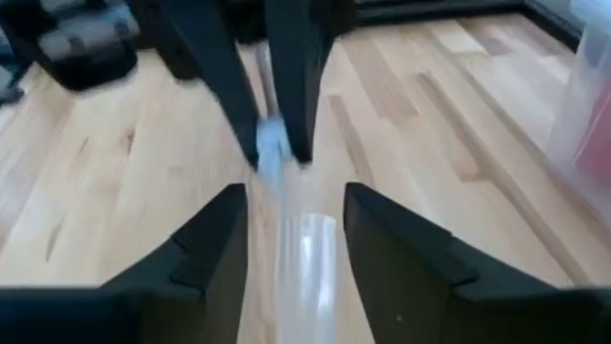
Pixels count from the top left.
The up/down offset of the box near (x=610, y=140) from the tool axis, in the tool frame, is 5 centimeters down.
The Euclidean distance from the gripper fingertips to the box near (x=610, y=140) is 32 centimeters.
